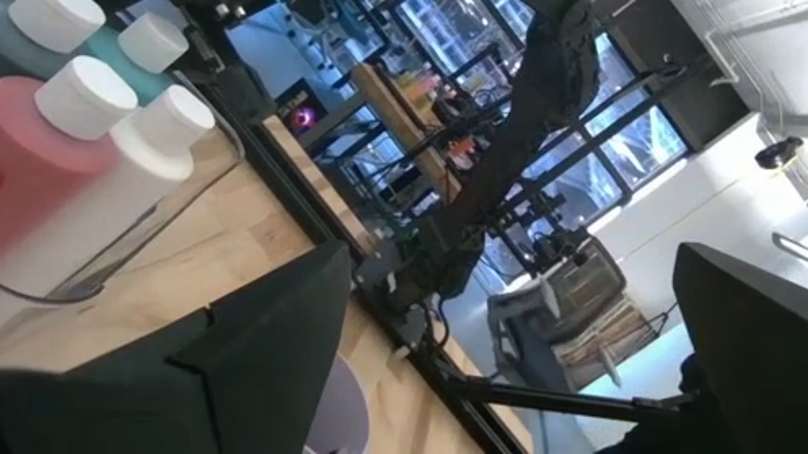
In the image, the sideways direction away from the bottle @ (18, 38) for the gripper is right.
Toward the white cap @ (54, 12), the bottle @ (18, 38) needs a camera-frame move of 0.6 inches right, 0.4 inches up and 0.0 inches forward.
